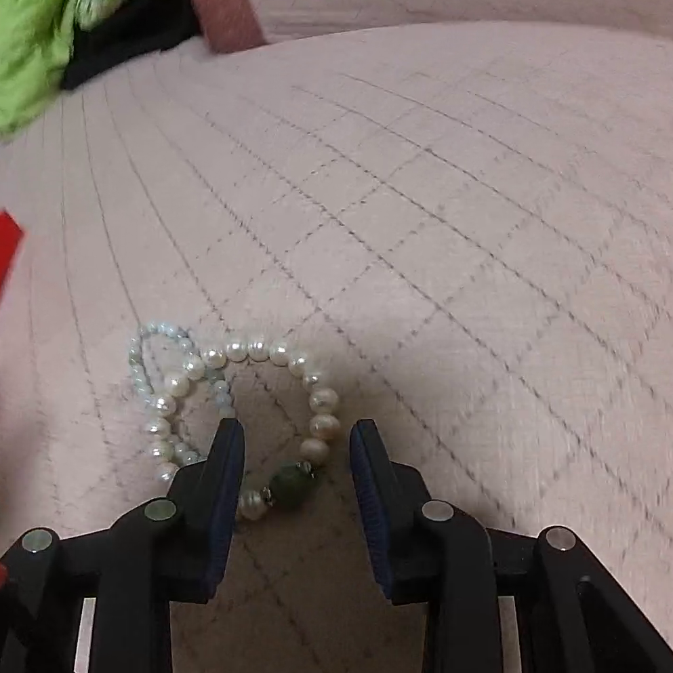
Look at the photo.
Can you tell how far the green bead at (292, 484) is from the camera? Approximately 119 millimetres
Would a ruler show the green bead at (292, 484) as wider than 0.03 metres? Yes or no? No
